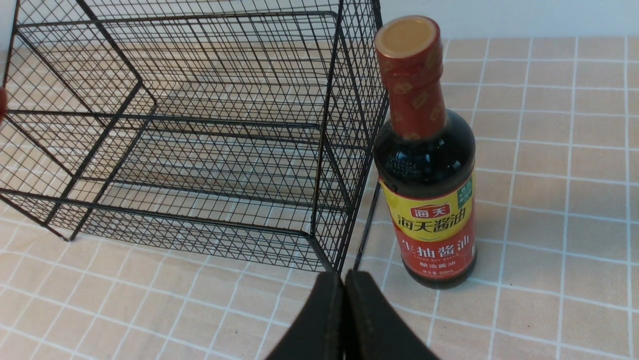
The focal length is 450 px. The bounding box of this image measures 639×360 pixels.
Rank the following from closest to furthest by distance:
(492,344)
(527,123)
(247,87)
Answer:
(492,344)
(527,123)
(247,87)

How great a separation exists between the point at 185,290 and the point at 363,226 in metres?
0.20

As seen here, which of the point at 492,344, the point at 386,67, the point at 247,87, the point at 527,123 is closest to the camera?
the point at 386,67

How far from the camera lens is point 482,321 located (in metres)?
0.37

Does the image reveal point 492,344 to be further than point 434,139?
Yes

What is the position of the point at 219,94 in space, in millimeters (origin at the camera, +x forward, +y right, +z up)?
(653, -157, 135)

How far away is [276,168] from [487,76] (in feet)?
0.88

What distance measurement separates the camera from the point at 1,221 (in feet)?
2.12

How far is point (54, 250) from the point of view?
0.58 m

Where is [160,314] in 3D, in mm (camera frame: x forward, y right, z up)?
(478, -176, -132)

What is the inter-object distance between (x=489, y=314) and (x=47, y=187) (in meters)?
0.62

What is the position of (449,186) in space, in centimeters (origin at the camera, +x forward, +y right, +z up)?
(27.5, 7.3, 0.1)

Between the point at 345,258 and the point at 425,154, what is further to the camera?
the point at 345,258

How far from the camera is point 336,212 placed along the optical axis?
0.47 m

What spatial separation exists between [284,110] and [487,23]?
0.889 feet

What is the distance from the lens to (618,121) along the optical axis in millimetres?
446

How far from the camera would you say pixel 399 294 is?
40.6 cm

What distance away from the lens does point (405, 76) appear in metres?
0.22

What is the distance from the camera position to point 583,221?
39.9 centimetres

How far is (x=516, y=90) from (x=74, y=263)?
22.00 inches

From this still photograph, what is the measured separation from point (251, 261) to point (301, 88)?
25.4cm

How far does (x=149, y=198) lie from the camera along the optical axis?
57.1cm

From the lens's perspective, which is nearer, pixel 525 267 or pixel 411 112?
pixel 411 112
